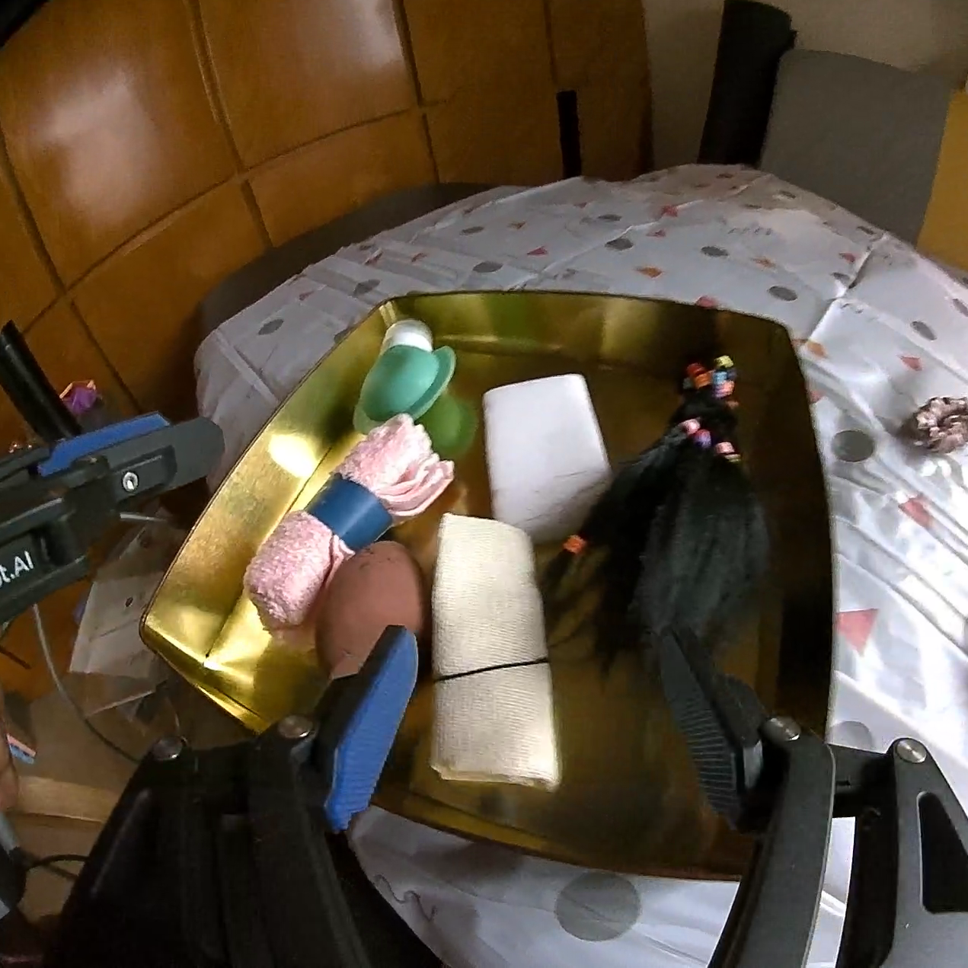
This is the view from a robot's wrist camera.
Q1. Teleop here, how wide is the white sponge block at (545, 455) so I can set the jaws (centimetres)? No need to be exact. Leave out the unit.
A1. 6

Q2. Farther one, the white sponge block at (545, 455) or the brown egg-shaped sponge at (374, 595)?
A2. white sponge block

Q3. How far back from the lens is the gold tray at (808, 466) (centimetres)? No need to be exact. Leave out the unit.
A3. 18

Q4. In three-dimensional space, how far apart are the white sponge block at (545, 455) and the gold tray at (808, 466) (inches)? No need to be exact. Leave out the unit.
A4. 5

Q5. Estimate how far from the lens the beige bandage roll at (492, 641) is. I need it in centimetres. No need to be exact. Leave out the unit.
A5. 16

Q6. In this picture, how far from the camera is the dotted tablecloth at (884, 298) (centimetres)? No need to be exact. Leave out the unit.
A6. 35

